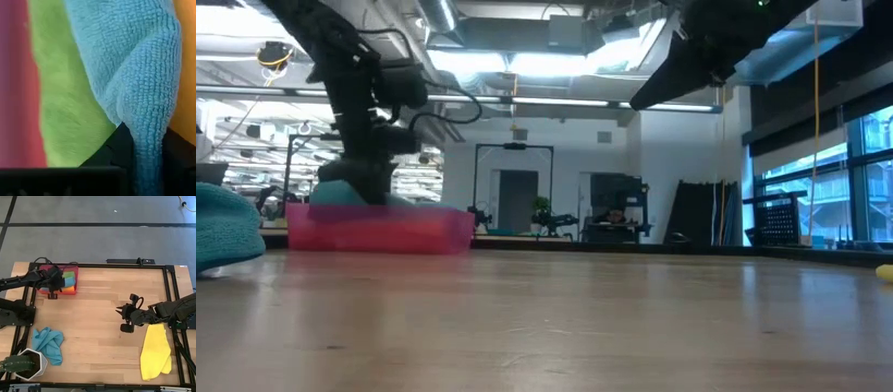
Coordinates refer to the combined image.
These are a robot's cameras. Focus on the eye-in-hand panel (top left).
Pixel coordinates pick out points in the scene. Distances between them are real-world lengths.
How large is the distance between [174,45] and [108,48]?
0.036 metres

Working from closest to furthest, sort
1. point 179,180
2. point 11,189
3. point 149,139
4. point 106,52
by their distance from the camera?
1. point 11,189
2. point 179,180
3. point 149,139
4. point 106,52

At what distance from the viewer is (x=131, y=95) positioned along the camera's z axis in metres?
0.088

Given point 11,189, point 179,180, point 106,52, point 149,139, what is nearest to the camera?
point 11,189

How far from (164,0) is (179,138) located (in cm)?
6.8

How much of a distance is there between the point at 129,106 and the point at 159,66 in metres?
0.023

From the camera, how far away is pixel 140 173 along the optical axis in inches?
3.06

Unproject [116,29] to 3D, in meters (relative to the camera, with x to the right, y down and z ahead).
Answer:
(0.010, -0.037, 0.105)

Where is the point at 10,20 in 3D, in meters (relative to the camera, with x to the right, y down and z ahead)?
(-0.070, -0.064, 0.172)

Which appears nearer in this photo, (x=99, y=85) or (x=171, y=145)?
(x=171, y=145)

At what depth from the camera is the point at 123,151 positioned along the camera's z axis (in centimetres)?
6.7

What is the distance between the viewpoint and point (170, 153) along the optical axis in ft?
0.218

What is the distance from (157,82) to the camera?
85 millimetres

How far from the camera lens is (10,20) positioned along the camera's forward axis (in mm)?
172

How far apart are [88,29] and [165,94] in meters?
0.061

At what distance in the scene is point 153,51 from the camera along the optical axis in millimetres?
89

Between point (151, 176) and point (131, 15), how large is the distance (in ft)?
0.256

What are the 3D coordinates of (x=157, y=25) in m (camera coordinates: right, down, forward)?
(0.029, -0.036, 0.094)

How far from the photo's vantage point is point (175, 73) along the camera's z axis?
3.47 inches

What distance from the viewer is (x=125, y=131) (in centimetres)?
8.5

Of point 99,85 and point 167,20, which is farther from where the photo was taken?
point 99,85

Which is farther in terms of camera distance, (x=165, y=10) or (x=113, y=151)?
(x=165, y=10)
